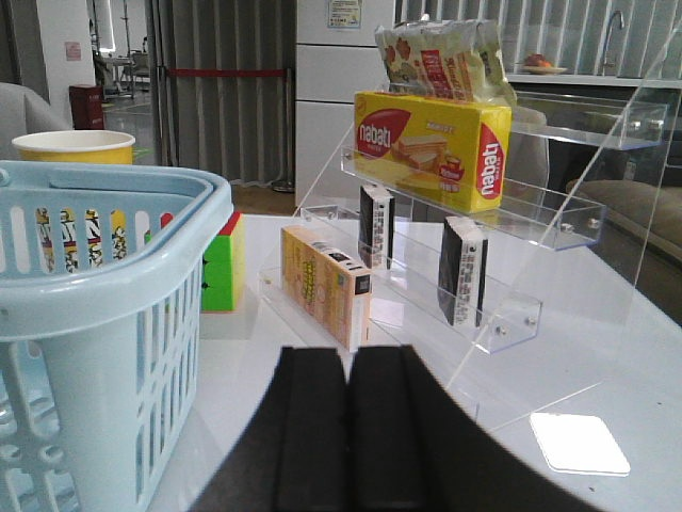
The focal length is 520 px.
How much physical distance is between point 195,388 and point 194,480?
7.8 cm

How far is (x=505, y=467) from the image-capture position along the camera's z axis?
0.075 meters

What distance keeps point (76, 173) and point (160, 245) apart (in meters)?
0.191

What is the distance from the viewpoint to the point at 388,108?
540 mm

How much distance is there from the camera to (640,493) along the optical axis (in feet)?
1.186

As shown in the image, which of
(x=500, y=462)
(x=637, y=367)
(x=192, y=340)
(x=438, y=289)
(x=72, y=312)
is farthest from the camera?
(x=637, y=367)

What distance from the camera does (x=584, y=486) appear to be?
1.200 ft

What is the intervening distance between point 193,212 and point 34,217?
177 millimetres

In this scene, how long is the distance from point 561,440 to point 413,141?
28.9 cm

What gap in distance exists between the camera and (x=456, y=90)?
1.693ft

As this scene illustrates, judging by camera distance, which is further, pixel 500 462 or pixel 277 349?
pixel 277 349

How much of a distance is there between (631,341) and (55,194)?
0.567 metres

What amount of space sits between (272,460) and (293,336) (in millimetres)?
466

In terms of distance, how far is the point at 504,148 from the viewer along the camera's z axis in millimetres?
459

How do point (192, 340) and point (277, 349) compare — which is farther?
point (277, 349)

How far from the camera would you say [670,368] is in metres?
0.514

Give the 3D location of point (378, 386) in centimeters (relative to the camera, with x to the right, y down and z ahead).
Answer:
(0.8, 2.7, 10.0)

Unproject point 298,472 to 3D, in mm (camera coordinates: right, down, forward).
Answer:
(-6, 33, 76)

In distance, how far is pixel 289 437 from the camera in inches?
3.30

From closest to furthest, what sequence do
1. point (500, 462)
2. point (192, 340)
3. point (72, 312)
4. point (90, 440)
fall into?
point (500, 462) → point (72, 312) → point (90, 440) → point (192, 340)

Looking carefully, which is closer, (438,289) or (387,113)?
(438,289)

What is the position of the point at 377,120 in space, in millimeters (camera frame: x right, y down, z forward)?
(43, -132, 560)

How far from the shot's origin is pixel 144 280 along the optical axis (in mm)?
227
